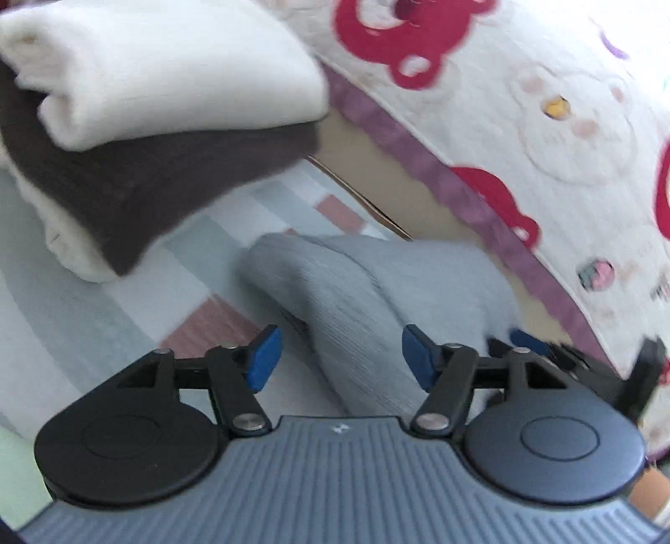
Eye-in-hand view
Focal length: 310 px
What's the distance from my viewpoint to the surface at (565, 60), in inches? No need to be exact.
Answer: 11 inches
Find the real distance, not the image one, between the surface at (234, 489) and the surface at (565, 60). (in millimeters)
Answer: 560 millimeters
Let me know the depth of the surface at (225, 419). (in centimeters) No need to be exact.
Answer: 6 centimeters
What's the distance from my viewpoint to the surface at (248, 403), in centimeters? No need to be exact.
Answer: 7 centimeters
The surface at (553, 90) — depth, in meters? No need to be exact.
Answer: 0.32 meters
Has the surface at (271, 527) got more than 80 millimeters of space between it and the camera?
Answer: no
